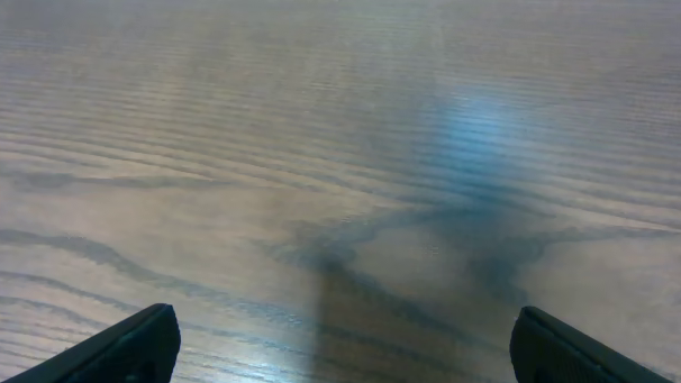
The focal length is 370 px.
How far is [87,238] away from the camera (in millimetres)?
226

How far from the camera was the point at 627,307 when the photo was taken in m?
0.18

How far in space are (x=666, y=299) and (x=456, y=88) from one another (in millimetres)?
163

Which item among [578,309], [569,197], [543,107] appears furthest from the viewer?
[543,107]

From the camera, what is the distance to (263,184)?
8.99 inches

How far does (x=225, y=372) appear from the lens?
0.19m

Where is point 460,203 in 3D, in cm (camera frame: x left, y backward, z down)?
(-6.9, -21.1, 0.7)

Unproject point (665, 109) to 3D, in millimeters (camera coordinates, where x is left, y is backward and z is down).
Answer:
(-200, -222, -50)

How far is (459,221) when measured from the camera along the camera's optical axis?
0.678 ft

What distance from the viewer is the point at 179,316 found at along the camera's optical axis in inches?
7.90

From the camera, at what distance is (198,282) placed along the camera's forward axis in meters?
0.21

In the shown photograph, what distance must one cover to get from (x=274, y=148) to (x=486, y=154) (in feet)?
0.43

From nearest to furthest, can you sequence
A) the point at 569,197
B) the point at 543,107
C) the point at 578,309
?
the point at 578,309 → the point at 569,197 → the point at 543,107

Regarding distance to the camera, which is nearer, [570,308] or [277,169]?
[570,308]

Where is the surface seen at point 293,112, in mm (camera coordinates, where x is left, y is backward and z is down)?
(32, -249, -53)

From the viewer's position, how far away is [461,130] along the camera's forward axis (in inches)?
9.06

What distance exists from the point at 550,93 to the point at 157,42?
29.1 cm

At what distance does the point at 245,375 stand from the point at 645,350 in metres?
0.20

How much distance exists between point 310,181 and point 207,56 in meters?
0.14

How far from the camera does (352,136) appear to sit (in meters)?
0.24

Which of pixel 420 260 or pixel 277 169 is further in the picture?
pixel 277 169

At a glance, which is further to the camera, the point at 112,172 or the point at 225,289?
the point at 112,172

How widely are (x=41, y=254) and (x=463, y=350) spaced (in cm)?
25.5
